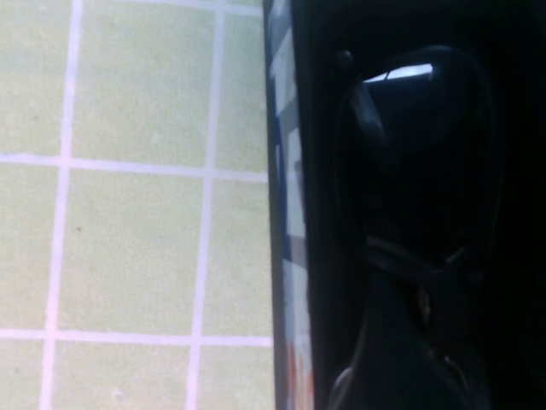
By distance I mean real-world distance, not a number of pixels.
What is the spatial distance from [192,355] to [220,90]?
0.256 feet

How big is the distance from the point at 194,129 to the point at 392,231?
63 mm

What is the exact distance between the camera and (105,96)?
148 mm

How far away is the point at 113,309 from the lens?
0.149 meters

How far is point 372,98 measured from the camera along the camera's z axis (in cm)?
13.4

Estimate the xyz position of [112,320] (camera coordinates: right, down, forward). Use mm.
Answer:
(-45, 30, 149)

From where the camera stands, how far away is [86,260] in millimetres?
148

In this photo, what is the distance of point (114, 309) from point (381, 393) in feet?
0.328

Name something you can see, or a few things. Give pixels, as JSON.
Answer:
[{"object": "glasses", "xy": [418, 145]}]

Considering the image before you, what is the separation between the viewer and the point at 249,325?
154 millimetres

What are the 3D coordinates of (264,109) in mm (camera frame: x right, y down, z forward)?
(-2, -32, 154)

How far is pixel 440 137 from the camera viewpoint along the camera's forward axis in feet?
0.437

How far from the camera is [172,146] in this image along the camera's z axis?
5.92 inches

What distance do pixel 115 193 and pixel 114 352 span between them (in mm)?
45

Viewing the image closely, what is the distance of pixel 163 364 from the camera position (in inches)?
5.92
